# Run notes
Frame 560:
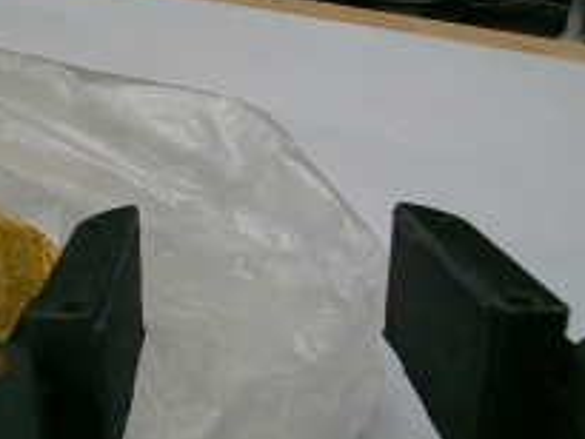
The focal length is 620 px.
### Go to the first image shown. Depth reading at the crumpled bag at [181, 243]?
0.204 m

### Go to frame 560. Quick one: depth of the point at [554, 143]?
0.337 m

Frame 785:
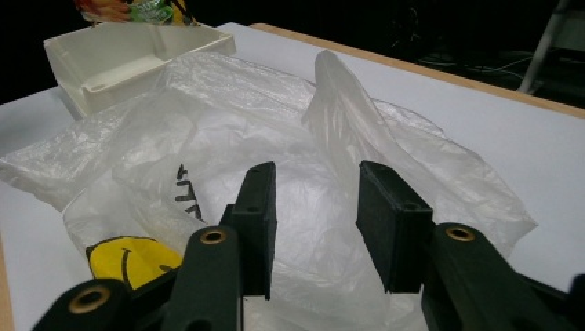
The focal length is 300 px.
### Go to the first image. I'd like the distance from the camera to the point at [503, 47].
0.434 m

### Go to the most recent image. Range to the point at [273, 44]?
0.576 m

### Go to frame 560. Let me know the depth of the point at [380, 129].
0.361 m

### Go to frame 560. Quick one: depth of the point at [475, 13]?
1.874 m

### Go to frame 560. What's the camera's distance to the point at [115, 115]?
0.224 m

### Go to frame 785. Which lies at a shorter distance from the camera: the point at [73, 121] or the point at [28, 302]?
the point at [28, 302]

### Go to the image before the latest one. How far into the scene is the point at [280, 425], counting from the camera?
0.198 m

